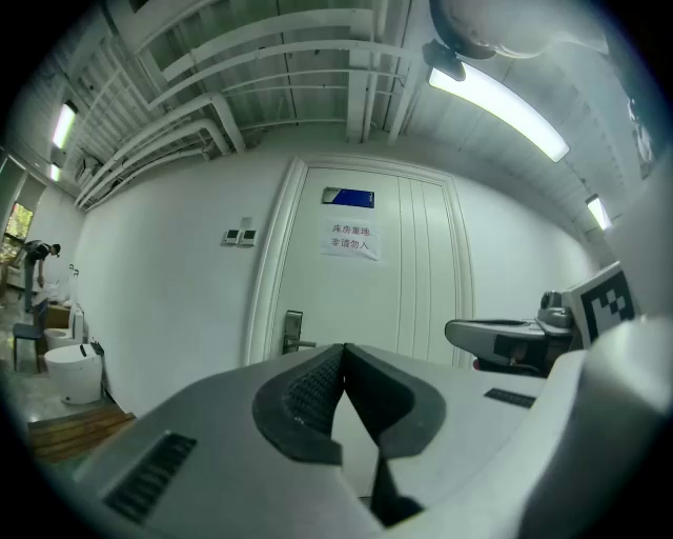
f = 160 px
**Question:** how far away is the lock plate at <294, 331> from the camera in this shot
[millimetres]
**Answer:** 649 mm

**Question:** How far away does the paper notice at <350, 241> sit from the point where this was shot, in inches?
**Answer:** 30.4 in

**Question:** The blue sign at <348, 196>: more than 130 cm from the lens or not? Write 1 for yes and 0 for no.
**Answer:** 0

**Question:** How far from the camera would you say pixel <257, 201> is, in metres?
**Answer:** 0.837 m

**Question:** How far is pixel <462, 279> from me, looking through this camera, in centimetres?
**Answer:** 70.6 cm

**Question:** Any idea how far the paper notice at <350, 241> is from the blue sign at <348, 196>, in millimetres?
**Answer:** 282 mm

